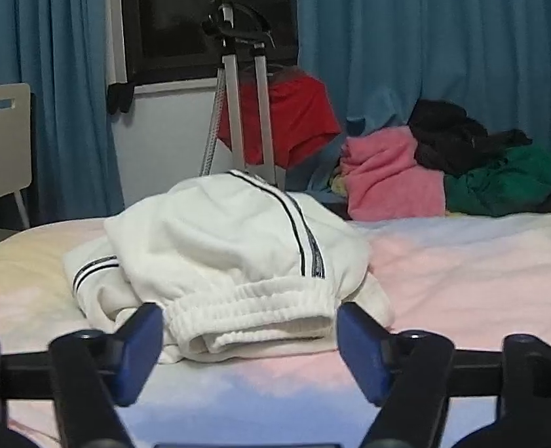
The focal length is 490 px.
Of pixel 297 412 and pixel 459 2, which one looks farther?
pixel 459 2

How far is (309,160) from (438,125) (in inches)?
17.45

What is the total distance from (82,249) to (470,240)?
51.5cm

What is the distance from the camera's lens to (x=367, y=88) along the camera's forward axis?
5.378ft

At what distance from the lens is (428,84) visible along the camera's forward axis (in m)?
1.60

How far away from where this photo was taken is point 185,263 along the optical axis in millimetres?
453

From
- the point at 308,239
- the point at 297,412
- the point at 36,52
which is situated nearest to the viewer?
the point at 297,412

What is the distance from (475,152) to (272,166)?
0.61 m

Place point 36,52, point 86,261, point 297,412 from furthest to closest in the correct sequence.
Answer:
1. point 36,52
2. point 86,261
3. point 297,412

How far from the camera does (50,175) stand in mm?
1982

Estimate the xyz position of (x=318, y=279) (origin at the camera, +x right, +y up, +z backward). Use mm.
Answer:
(38, -48, -424)

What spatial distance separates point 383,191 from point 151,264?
3.384 feet

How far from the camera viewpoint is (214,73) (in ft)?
6.11

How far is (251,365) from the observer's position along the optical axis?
422 mm

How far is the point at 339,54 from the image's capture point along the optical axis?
1.63m

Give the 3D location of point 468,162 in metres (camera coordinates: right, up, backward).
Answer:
(0.554, 0.172, -1.309)

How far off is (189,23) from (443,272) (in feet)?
5.54

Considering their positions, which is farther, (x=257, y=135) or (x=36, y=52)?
(x=36, y=52)

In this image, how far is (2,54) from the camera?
1.87m

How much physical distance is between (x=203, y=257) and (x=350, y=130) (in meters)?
1.29

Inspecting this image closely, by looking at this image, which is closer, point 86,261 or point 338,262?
point 338,262

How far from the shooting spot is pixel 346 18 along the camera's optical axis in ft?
5.19

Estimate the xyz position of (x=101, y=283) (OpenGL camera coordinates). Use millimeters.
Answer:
(-188, -66, -503)
